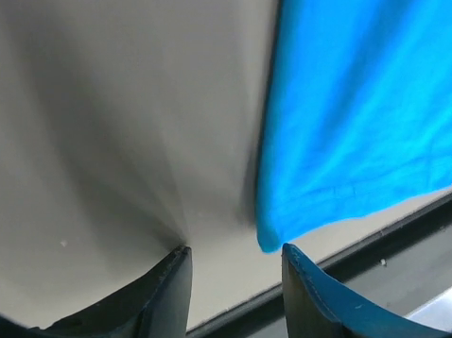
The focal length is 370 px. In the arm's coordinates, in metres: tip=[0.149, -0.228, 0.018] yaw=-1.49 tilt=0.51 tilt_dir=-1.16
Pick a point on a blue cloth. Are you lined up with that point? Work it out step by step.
Blue cloth: at (389, 63)
Where the gripper would land: (224, 238)
Gap right in the image: about 0.060 m
Gap up in the image: about 0.065 m
Image right, in the arm's axes = (cos(yaw), sin(yaw)) = (cos(-1.49), sin(-1.49)) = (0.081, -0.997)
Image up, in the arm's axes = (-sin(yaw), cos(yaw)) = (0.997, 0.081)
Move = gap right * image right + gap up * image up = 0.060 * (0.081, -0.997) + 0.065 * (0.997, 0.081) = (0.070, -0.055) m
Goal = tip + move = (0.149, -0.228) + (0.070, -0.055) = (0.219, -0.283) m
Length of the move = sqrt(0.070^2 + (-0.055)^2) = 0.089 m
Lined up (within 0.02 m)? 0.089 >= 0.02, so no
